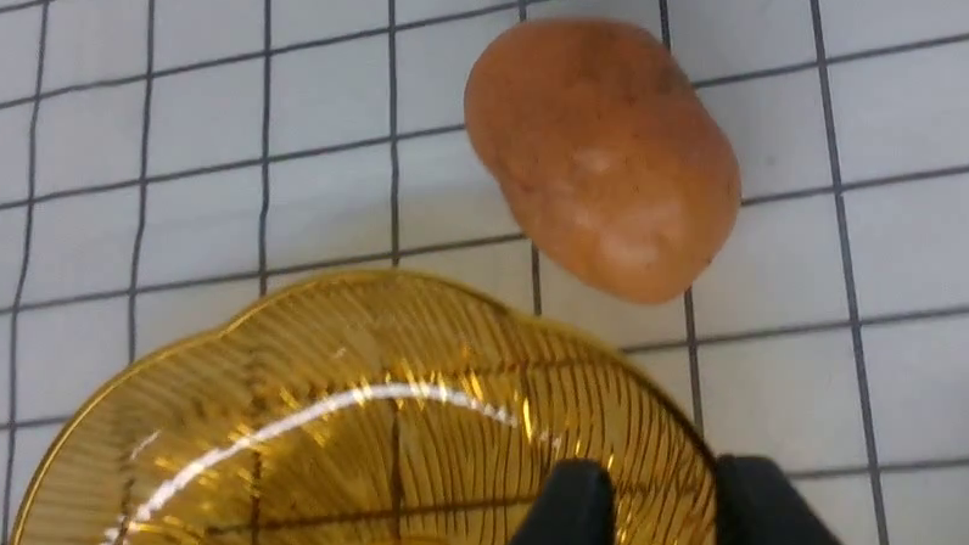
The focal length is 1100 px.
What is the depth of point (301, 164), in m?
0.38
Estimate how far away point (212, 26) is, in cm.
40.1
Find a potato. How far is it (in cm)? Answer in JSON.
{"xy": [597, 138], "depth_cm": 28.8}
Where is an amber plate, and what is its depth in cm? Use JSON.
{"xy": [332, 442], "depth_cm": 34.0}
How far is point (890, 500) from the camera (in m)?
0.30
